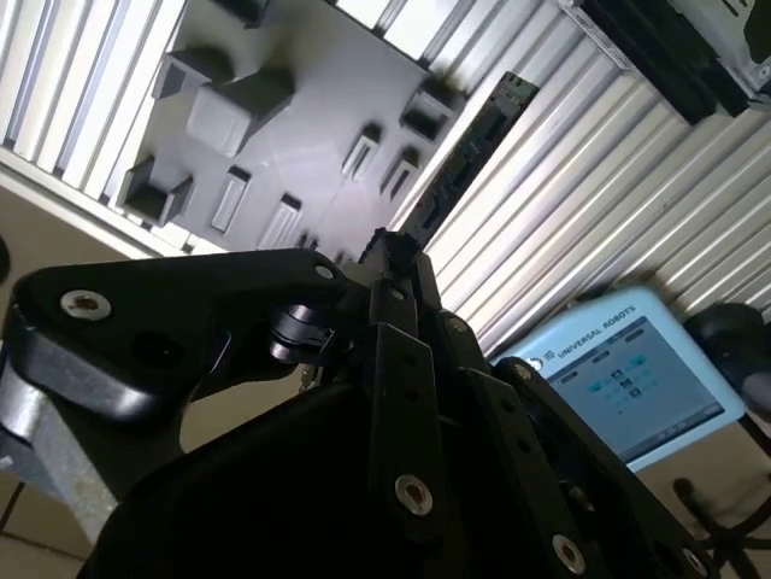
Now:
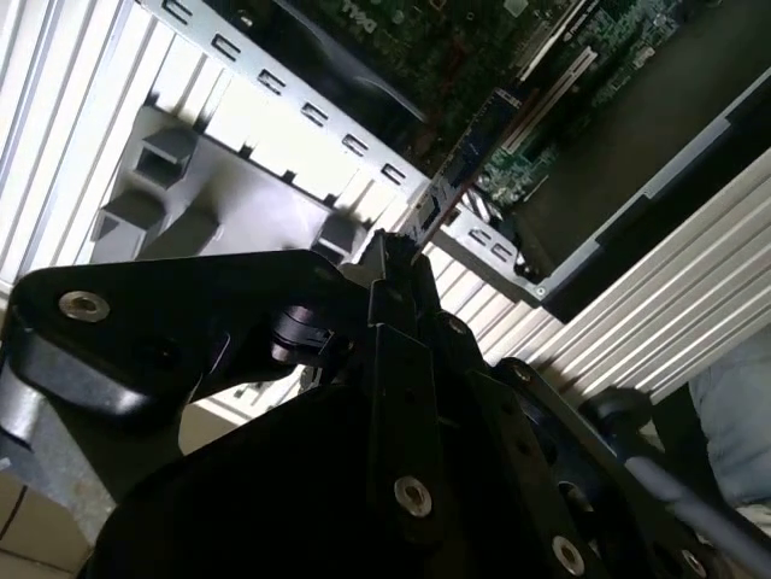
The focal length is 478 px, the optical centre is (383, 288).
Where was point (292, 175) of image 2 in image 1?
[382, 30]
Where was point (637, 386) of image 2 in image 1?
[748, 301]
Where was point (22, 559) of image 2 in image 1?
[29, 544]
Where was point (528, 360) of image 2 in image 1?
[625, 272]
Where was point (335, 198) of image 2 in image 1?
[431, 59]
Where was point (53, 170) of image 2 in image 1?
[104, 24]
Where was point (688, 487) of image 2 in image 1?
out of view
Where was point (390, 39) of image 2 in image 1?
out of view
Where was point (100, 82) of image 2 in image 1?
out of view
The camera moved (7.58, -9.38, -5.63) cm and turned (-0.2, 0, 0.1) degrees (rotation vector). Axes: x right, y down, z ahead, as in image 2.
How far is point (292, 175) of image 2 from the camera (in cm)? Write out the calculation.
Same point in image 1: (382, 30)
Lens distortion: small
With the camera's turn undone = (382, 30) rotated by (0.2, 0, -0.1) degrees = (382, 28)
Shift in y = 28 - 175 = -147 px
Pixels from centre = 28 - 288 = -260 px
Depth = (focal length * move down - pixels from centre * move ahead) / shift = (478 * (-9.38) - (-260) * (-5.63)) / (-147) = (-4483.64 - 1463.8) / (-147) = -5947.44 / (-147) = 40.5 cm
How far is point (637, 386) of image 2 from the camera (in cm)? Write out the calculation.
Same point in image 1: (748, 301)
Lens distortion: small
With the camera's turn undone = (748, 301) rotated by (0.2, 0, -0.1) degrees = (748, 299)
Shift in x = 748 - 637 = 111 px
Pixels from centre = 748 - 383 = 365 px
Depth = (focal length * move right - pixels from centre * move ahead) / shift = (478 * 7.58 - 365 * (-5.63)) / 111 = (3623.24 - (-2054.95)) / 111 = 5678.19 / 111 = 51.2 cm
